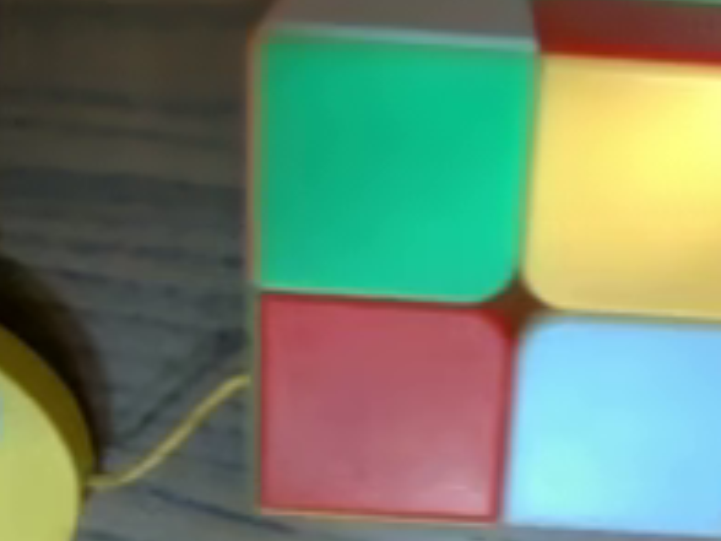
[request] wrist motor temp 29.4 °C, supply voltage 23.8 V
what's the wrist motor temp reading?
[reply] 29.4 °C
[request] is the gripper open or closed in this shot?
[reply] Can't tell, no gripper is visible in the photo.
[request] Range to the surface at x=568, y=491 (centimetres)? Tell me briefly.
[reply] It's 11.7 cm away.
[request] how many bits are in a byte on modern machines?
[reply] 8 bits
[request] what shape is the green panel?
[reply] It's roughly square, with one rounded corner.
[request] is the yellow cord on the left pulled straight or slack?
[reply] slack, slightly curved
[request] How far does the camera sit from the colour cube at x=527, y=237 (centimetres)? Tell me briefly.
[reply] Estimated at 10.6 cm.
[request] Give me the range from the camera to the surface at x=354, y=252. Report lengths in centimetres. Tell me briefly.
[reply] Depth: 10.8 cm.
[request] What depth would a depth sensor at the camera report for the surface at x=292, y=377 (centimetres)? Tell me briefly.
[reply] Roughly 11.4 cm.
